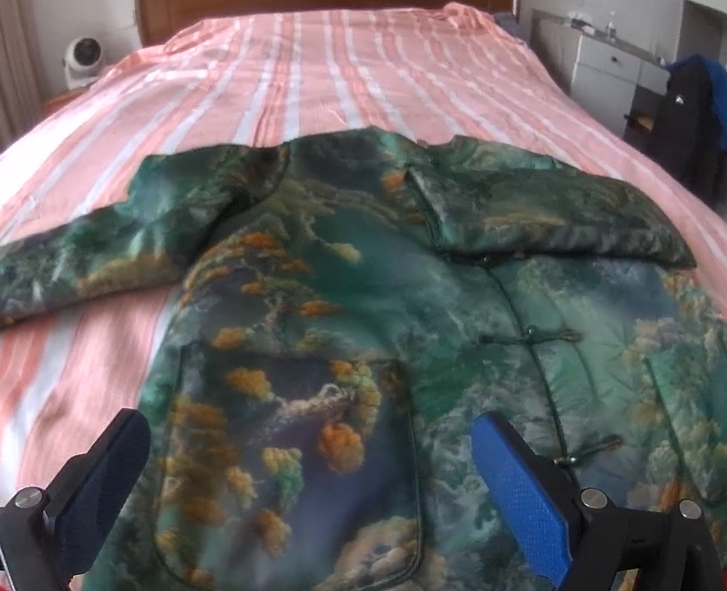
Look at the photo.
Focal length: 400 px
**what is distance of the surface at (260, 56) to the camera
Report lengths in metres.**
1.176

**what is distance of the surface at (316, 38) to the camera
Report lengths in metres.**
1.324

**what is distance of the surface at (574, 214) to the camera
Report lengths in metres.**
0.368

